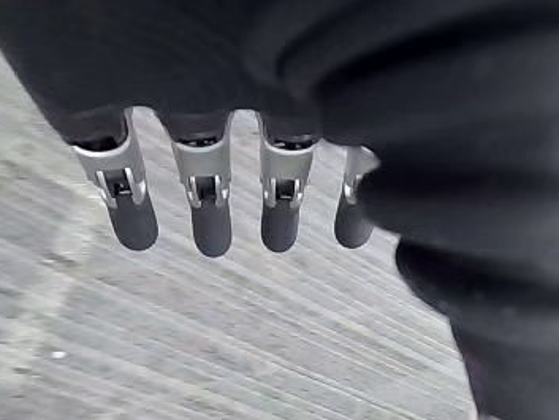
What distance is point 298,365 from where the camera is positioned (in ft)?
2.189

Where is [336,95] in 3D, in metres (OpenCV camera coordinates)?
(0.008, -0.015, 0.068)

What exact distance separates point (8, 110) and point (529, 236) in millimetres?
650

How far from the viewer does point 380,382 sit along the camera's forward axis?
72.4 cm

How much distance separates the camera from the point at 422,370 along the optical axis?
772 mm

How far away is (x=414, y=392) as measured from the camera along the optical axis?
75.0 centimetres

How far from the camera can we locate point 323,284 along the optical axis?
0.726m

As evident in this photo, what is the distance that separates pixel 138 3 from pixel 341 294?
0.700 meters

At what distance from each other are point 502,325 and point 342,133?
0.113ft

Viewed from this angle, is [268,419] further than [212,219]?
Yes

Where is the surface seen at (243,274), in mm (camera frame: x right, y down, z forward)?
(-52, 93, 668)

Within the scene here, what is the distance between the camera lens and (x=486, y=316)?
0.062 m

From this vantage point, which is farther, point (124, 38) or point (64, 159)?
point (64, 159)

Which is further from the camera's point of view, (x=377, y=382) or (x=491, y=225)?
(x=377, y=382)

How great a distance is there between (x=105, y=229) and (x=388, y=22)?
0.592 meters

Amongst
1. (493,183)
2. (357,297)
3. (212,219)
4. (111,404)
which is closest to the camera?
(493,183)

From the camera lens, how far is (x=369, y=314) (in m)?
0.752

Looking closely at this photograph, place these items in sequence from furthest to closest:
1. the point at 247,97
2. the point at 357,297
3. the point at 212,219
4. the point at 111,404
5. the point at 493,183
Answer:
1. the point at 357,297
2. the point at 111,404
3. the point at 212,219
4. the point at 247,97
5. the point at 493,183

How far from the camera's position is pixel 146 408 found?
55.9cm

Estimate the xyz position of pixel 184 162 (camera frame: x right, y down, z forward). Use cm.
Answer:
(-3.0, -1.4, 15.4)

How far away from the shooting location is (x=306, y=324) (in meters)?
0.694

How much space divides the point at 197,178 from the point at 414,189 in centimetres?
10.9

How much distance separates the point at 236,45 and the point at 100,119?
50 millimetres
